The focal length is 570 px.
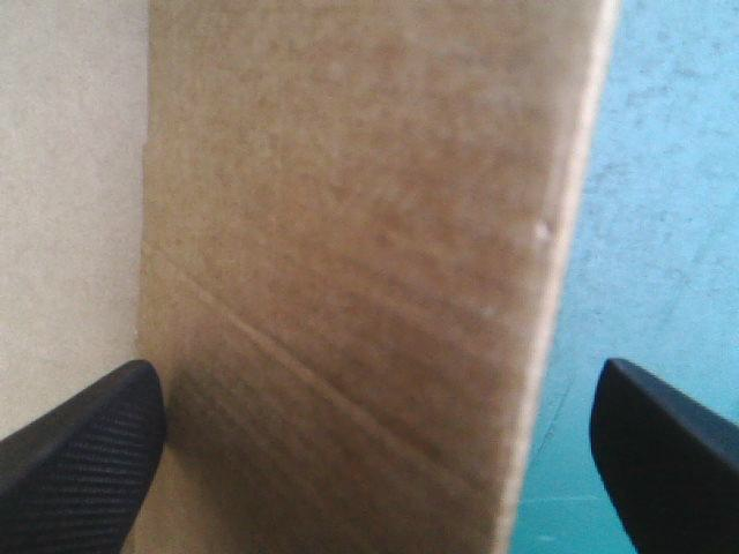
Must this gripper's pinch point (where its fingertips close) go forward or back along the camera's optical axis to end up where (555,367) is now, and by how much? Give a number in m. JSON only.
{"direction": "forward", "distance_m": 0.049}

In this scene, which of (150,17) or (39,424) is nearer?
(39,424)

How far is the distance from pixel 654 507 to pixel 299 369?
66mm

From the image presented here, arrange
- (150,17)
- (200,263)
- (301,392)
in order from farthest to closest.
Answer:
(150,17), (200,263), (301,392)

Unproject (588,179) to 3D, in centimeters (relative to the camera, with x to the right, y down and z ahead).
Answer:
(6.2, -2.0, 16.1)

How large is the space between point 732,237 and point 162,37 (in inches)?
6.38

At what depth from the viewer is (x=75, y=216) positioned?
16.3cm

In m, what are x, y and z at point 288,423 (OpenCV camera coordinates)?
(-0.013, 0.028, 0.093)

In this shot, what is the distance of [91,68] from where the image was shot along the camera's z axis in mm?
156

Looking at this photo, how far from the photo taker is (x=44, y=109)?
158 millimetres

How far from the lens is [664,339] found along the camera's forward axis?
16.9 centimetres

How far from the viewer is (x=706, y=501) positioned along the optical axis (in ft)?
0.277

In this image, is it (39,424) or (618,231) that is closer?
(39,424)

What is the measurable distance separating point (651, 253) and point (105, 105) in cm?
15.9

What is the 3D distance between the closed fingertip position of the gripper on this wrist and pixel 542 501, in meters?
0.091

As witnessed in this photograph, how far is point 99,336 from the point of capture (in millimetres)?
170

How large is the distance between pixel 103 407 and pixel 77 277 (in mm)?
81

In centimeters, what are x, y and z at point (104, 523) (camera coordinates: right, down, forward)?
(-4.5, 4.7, 9.9)

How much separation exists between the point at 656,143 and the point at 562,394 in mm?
77

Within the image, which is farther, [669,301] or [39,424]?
[669,301]

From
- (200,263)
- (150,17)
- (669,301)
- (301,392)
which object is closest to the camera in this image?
(301,392)

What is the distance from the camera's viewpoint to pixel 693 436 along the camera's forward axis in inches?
3.47

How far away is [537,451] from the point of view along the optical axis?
0.176m

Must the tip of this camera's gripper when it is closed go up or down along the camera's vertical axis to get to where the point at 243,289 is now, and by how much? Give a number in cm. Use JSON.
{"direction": "up", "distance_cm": 2.5}

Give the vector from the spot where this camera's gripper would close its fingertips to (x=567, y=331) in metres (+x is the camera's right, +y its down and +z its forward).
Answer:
(0.058, -0.008, 0.047)

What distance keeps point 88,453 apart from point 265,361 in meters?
0.031

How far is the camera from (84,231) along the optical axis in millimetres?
164
